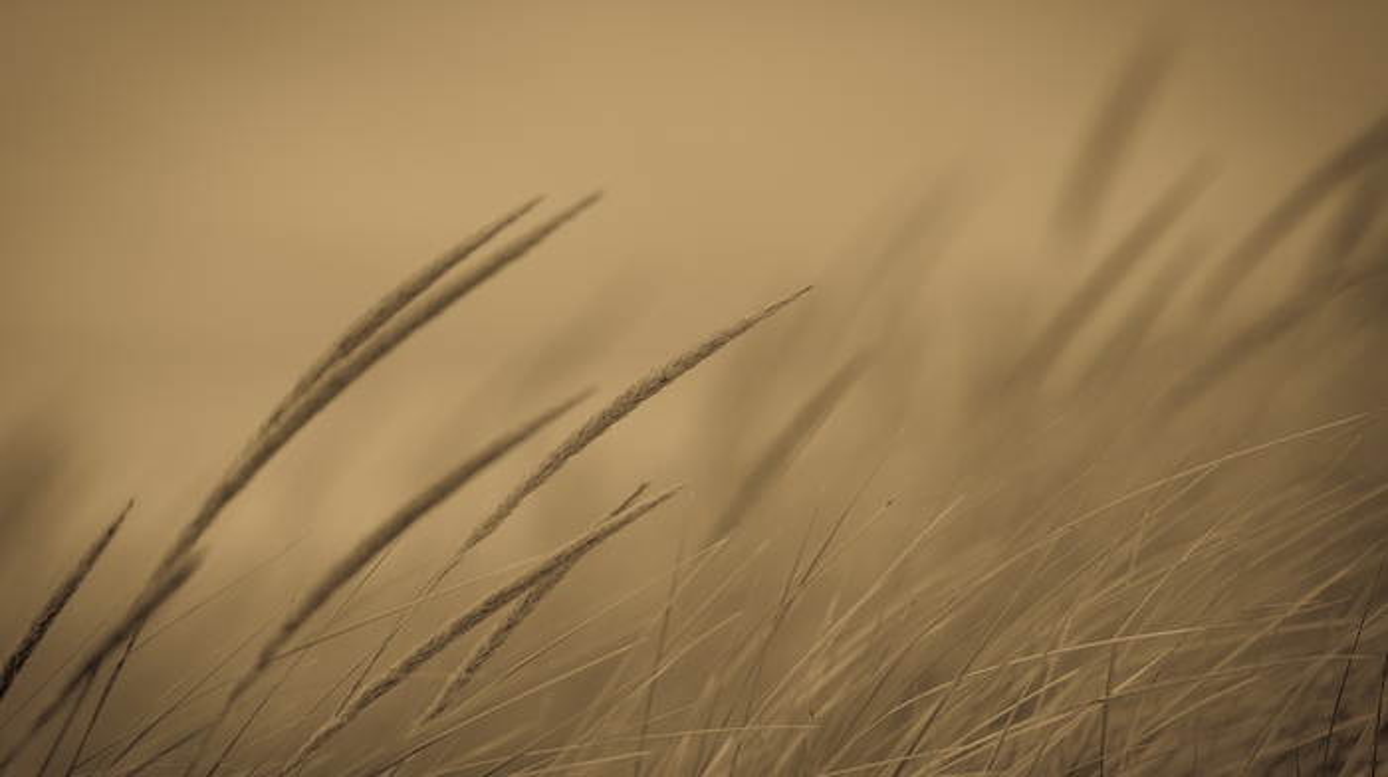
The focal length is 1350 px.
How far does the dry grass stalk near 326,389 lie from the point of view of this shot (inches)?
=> 27.0 in.
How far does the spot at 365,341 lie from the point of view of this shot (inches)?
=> 28.1 in.
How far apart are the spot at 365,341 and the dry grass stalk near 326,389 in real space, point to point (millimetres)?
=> It comes to 40 mm.
